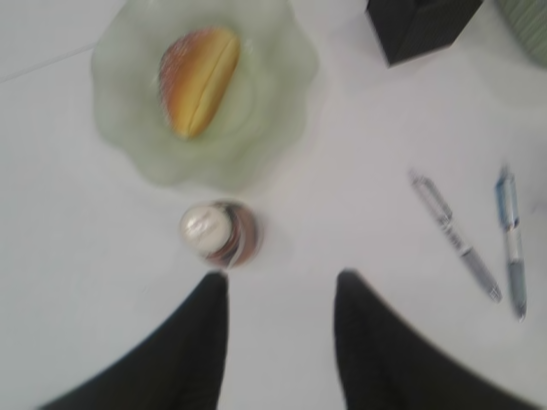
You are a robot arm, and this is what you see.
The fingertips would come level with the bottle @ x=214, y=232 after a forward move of 139 millimetres.
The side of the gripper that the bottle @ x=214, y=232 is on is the left.
